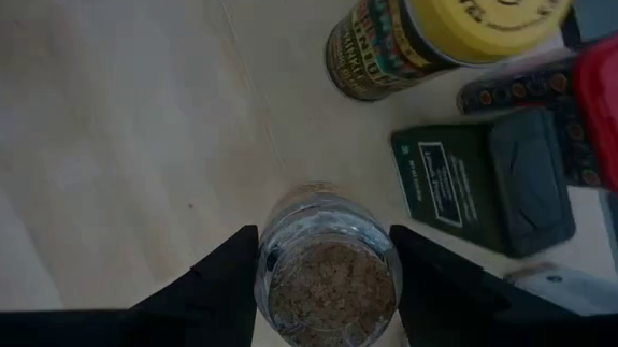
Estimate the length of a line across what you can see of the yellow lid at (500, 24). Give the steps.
Real span ≈ 4.1 cm
Endpoints: (416, 24), (558, 24)
Span in the image = 558 - 416 = 142 px
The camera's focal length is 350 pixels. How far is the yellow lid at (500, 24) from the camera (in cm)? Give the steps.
Distance from the camera = focal length * real span / span in the image = 350 * 4.1 / 142 = 10.1 cm
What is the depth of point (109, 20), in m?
0.31
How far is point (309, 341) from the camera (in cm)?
8.7
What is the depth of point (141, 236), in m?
0.34
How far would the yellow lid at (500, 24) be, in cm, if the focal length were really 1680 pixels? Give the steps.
Distance from the camera = focal length * real span / span in the image = 1680 * 4.1 / 142 = 48.5 cm
